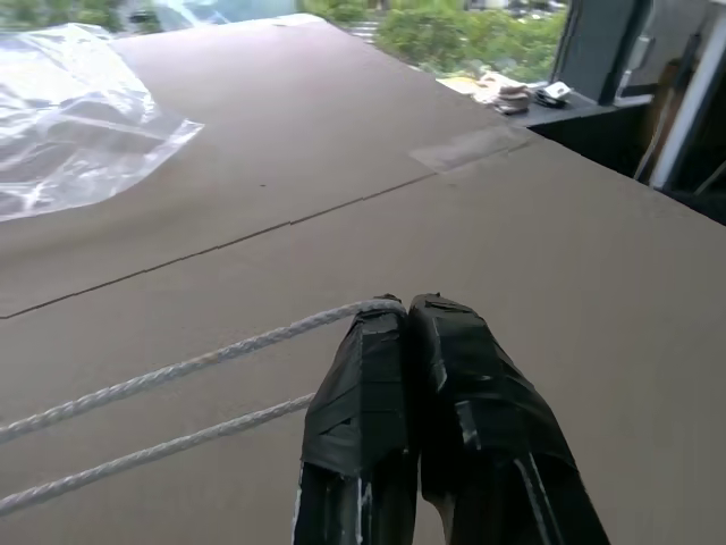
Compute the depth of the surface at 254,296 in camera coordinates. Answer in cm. 19.3
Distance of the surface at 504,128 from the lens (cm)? 32.9
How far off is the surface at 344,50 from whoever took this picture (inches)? 19.9
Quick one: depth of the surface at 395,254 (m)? 0.216
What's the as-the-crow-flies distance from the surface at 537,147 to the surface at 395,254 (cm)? 15.8
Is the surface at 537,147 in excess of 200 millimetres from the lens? Yes
